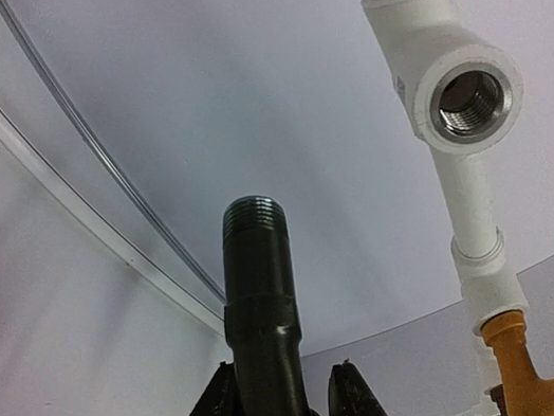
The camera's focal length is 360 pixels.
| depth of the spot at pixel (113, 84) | 48 cm |
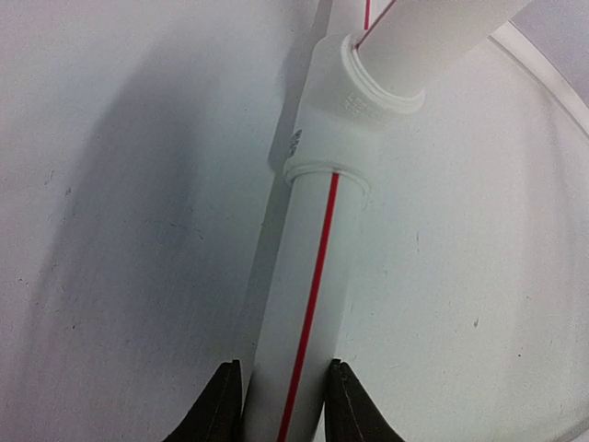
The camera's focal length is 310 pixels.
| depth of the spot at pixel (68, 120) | 10 cm |
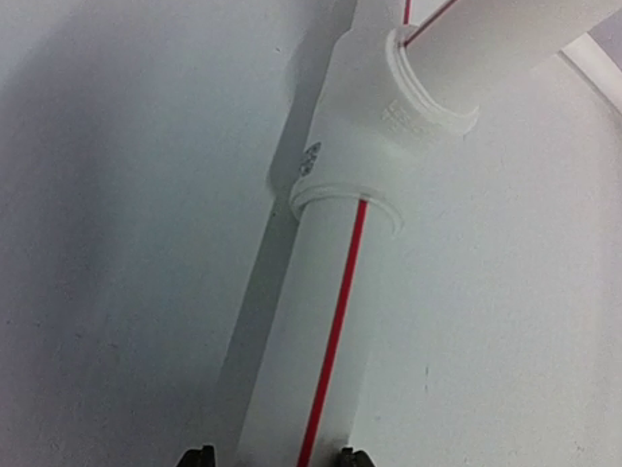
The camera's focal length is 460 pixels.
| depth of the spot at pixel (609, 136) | 29 cm |
